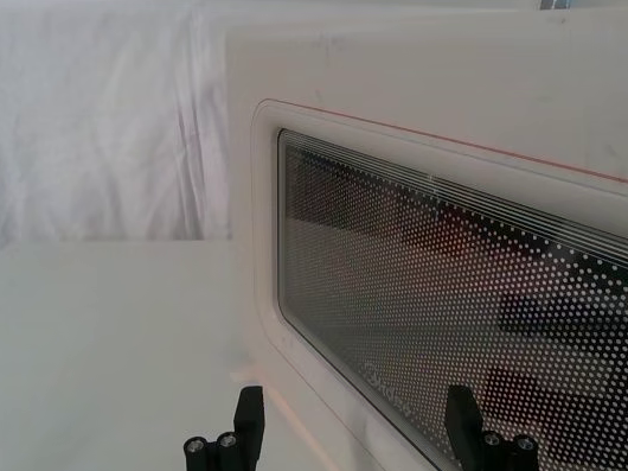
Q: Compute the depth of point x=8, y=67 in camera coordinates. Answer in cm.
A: Its depth is about 60.8cm.
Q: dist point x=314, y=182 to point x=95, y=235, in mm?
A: approx 547mm
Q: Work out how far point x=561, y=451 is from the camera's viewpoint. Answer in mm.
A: About 160mm.
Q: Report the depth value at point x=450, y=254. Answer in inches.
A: About 7.0in.
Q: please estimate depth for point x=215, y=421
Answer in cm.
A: Around 33.4cm.
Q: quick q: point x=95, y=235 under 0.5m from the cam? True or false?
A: false
